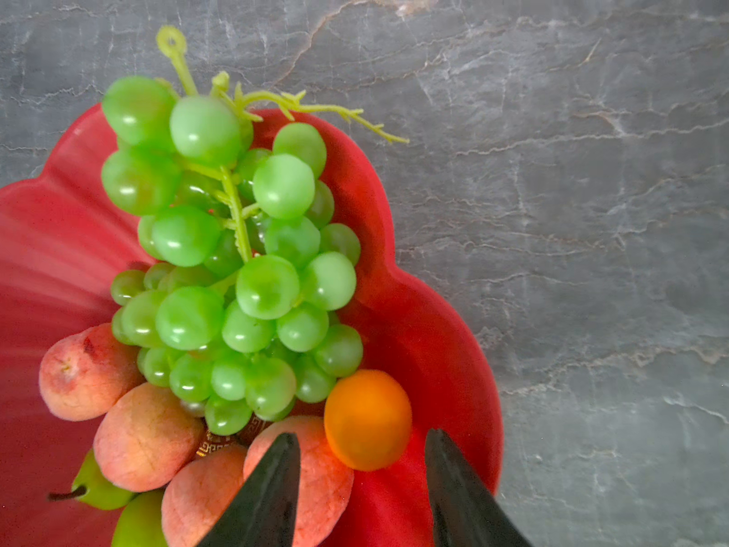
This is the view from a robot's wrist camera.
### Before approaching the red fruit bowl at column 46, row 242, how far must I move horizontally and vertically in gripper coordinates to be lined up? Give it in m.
0.16 meters to the left, 0.03 meters up

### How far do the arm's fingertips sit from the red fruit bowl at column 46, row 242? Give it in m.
0.18 meters

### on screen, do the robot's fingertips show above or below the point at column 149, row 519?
above

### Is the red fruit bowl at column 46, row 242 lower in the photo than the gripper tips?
no

